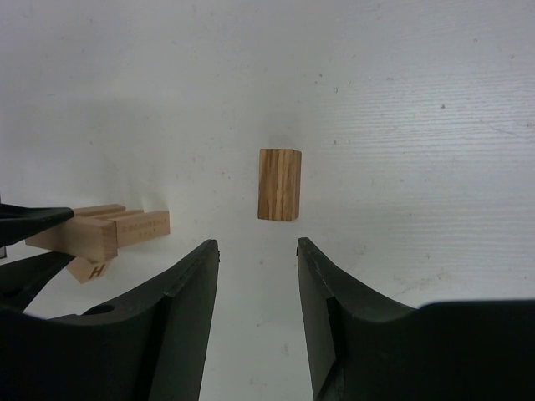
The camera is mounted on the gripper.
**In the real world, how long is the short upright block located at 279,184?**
5.9 centimeters.

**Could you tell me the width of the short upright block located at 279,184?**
3.5 centimeters.

